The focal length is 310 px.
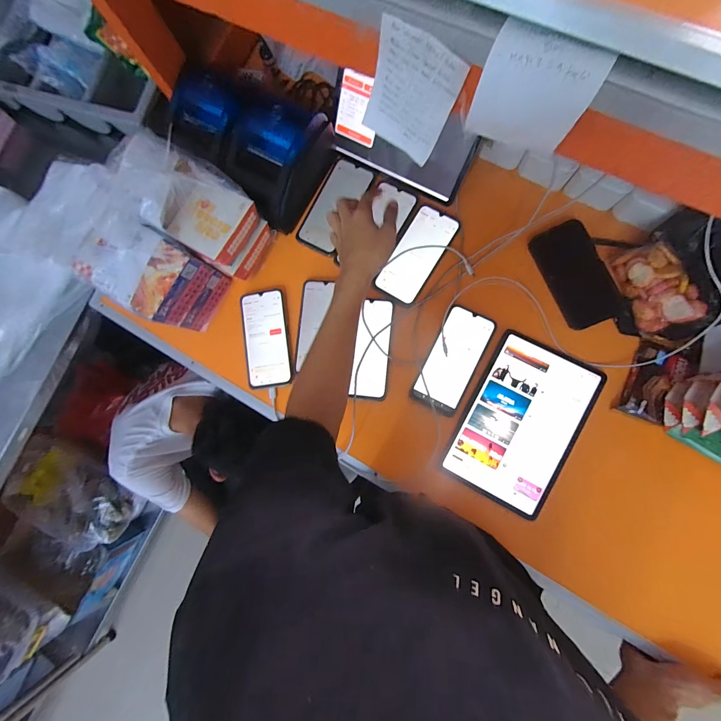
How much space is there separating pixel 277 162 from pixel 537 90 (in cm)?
39.2

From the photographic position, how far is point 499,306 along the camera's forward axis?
19.50 inches

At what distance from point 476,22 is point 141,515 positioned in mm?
1663

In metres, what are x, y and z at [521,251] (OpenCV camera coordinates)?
(0.261, -0.177, 0.508)

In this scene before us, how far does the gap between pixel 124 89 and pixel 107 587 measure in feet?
5.236

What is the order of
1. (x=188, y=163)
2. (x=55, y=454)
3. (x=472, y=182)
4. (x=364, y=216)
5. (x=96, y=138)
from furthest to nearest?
(x=55, y=454) > (x=96, y=138) > (x=472, y=182) > (x=188, y=163) > (x=364, y=216)

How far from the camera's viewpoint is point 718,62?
189 mm

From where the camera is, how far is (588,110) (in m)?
0.224

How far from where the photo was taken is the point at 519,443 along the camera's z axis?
48.5 cm

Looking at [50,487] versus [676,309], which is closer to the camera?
[676,309]

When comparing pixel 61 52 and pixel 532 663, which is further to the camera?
pixel 61 52

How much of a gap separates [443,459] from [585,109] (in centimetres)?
43.3

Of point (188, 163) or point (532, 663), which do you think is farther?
point (188, 163)

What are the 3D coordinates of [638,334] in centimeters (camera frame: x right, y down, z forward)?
(42.3, -4.0, 47.5)

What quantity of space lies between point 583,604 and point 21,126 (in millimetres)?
1391

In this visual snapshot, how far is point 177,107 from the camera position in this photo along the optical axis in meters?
0.513

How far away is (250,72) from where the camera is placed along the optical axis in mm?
541

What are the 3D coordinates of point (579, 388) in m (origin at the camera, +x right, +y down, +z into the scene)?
(0.334, 0.042, 0.477)

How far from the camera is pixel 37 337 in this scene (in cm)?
61.9

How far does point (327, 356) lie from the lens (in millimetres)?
412

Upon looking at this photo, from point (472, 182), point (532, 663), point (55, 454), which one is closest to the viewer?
point (532, 663)

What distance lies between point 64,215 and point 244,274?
395 mm

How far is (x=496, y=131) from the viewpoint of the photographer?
0.864 feet
